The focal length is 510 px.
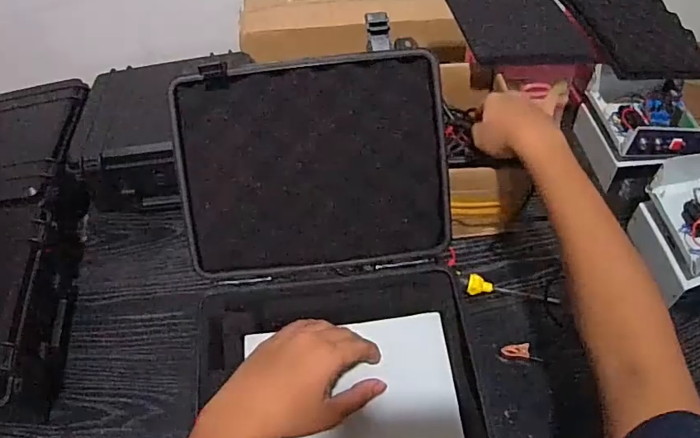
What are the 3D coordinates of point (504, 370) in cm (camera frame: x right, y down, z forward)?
(18.4, 18.0, 56.1)

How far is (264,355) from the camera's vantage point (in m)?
0.40

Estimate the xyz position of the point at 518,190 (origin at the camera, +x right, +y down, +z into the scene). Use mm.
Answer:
(203, -31, 585)

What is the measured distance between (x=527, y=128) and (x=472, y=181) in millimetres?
125

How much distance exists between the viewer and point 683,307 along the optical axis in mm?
570

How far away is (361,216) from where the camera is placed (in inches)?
20.69

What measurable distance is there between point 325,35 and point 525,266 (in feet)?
1.83

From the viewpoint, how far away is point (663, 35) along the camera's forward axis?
0.68m

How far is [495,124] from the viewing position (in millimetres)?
509

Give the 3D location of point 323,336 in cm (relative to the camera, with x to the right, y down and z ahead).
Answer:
(-2.1, 10.0, 42.0)

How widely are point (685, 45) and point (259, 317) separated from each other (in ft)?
2.51

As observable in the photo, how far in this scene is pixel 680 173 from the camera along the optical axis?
2.730 ft

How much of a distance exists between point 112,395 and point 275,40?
69.3 cm

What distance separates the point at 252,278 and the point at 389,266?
147 millimetres

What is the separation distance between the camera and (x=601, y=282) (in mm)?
386

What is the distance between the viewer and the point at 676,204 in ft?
1.95

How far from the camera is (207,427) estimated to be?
14.44 inches
